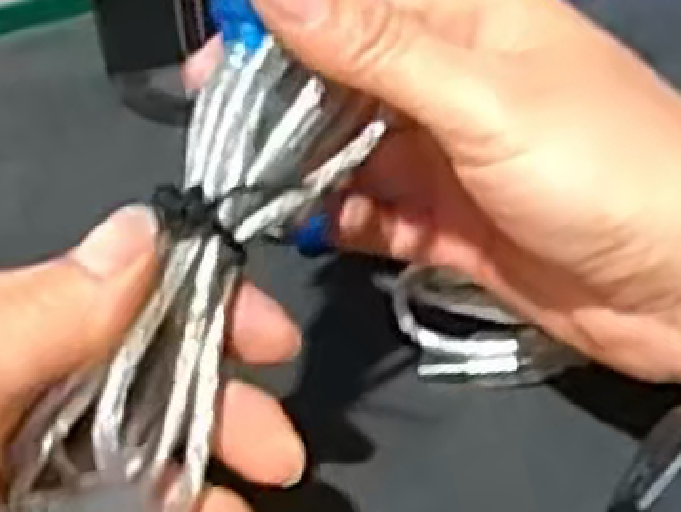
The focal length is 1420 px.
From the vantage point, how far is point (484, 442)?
0.367 metres

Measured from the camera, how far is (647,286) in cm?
29.9

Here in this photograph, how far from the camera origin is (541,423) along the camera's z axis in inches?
14.58

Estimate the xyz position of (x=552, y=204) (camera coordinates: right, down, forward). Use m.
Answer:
(0.044, -0.011, 0.295)

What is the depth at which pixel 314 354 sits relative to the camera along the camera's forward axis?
1.327ft

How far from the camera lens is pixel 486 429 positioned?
1.217 feet

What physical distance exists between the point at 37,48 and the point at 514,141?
313 millimetres

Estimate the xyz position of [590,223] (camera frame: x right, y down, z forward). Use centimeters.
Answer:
(5.1, -0.7, 29.2)

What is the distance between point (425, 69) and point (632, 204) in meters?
0.051

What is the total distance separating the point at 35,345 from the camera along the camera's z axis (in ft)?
0.854

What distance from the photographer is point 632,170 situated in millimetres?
292

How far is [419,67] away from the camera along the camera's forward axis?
29.8cm

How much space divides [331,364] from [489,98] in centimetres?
12.4

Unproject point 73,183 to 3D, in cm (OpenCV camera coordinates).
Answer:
(-9.4, -2.6, 49.8)

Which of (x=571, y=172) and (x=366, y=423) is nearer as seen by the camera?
(x=571, y=172)

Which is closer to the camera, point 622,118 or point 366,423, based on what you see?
point 622,118

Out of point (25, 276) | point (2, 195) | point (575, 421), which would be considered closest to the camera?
point (25, 276)

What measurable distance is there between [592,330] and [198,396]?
0.092 m

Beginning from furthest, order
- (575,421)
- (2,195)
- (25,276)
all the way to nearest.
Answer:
1. (2,195)
2. (575,421)
3. (25,276)

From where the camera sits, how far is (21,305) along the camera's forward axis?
267mm

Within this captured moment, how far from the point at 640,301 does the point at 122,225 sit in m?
0.111

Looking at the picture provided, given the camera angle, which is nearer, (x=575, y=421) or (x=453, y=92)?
(x=453, y=92)

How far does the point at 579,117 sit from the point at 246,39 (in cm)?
7.5
